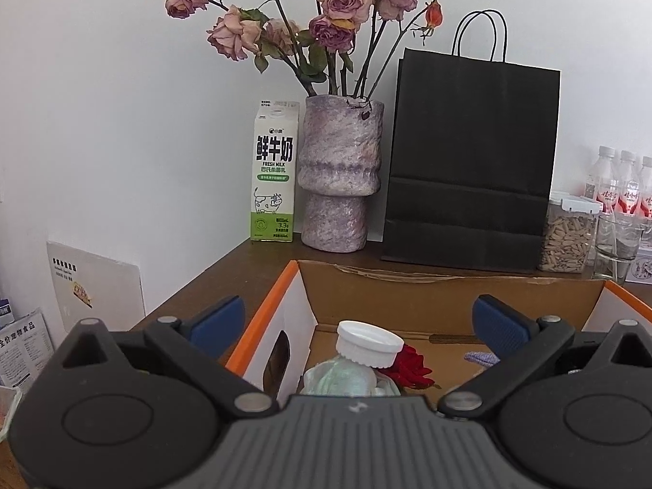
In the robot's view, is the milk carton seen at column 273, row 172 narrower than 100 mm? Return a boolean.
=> true
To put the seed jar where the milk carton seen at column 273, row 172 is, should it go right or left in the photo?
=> left
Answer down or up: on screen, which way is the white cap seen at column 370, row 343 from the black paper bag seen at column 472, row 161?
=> down
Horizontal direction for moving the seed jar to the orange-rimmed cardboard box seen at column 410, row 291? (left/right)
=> left
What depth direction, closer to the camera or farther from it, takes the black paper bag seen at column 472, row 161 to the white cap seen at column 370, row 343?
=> closer
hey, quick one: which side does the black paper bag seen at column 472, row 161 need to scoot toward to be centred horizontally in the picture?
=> left
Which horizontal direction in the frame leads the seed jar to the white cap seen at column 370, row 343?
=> left
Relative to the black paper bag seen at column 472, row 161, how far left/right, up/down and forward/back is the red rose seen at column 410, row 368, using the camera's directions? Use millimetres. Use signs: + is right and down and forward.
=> -137, +174, -301
